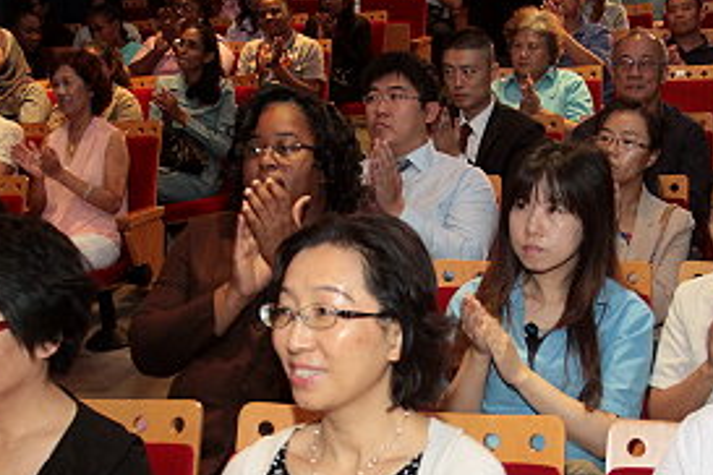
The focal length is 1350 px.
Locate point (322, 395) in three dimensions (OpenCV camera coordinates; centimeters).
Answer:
(-5, 22, 187)

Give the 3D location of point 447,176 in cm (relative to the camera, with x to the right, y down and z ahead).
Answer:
(28, -18, 409)

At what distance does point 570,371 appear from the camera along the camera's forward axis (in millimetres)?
2728

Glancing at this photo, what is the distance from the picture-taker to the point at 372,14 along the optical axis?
10.5 m

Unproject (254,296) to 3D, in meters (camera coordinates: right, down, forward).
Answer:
(-0.22, 0.13, 2.96)

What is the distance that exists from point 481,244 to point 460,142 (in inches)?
46.3

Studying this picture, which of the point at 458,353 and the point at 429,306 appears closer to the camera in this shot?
the point at 429,306

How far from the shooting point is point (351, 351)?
6.17 feet

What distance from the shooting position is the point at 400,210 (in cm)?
403

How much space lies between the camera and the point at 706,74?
638 centimetres

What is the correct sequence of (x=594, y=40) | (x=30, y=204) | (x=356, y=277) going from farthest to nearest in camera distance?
(x=594, y=40)
(x=30, y=204)
(x=356, y=277)

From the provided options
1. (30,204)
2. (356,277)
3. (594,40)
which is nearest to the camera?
(356,277)

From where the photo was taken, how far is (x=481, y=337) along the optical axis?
2.62 m

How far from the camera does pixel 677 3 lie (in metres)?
7.37

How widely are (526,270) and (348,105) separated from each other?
6.05m

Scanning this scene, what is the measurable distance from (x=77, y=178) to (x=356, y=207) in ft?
8.09

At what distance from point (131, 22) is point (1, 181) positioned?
7.07m

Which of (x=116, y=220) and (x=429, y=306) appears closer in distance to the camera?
(x=429, y=306)

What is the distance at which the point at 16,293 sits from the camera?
2.19 metres

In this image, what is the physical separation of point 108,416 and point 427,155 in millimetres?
2006

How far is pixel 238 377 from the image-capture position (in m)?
3.00

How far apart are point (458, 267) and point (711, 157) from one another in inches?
80.5

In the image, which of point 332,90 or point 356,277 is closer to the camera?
point 356,277
